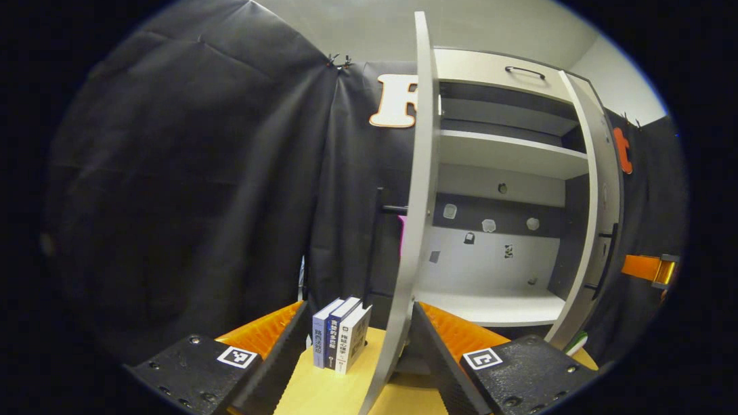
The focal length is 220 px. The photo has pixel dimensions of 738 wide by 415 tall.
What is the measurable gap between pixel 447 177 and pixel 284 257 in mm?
608

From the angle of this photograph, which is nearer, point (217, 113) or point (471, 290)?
point (217, 113)

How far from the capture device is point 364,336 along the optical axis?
1.916 ft

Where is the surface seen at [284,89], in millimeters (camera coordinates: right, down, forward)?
(-268, -430, 560)

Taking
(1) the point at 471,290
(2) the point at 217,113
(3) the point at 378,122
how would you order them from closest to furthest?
(2) the point at 217,113, (1) the point at 471,290, (3) the point at 378,122

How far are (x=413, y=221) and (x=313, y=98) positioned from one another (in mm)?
774

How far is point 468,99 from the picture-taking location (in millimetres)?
467

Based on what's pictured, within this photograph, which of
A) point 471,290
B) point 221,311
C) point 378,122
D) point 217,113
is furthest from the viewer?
point 378,122

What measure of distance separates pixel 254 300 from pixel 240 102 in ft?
2.092

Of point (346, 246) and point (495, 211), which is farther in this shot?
point (346, 246)

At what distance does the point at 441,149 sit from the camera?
52.5 cm

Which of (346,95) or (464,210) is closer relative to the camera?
(464,210)

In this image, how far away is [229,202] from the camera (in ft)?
1.483

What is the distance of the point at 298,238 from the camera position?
0.721 meters

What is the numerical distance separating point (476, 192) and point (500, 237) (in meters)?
0.179

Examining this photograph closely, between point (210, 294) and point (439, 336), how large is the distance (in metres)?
0.555

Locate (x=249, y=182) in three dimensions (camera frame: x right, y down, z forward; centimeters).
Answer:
(-31.1, -7.6, 50.2)

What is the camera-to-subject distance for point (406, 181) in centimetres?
75.0

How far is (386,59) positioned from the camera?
2.735 ft

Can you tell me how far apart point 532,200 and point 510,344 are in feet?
2.263

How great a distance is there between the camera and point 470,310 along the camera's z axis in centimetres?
42.4

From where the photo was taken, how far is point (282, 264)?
0.651 metres

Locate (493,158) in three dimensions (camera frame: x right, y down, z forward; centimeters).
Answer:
(33.6, -15.2, 50.1)
